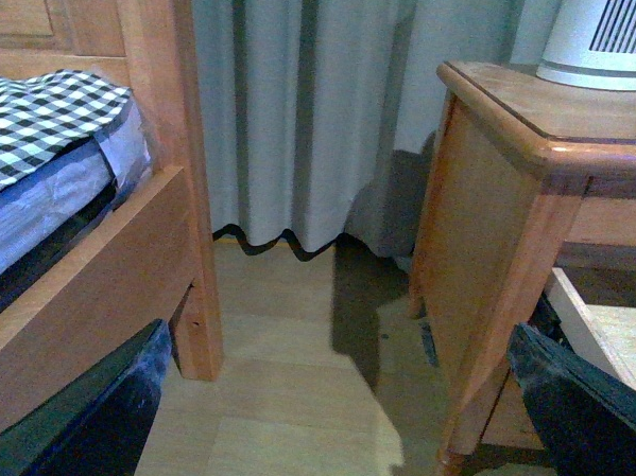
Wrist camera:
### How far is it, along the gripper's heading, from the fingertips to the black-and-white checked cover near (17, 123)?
266 millimetres

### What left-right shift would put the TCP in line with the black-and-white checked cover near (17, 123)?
left: 235 millimetres

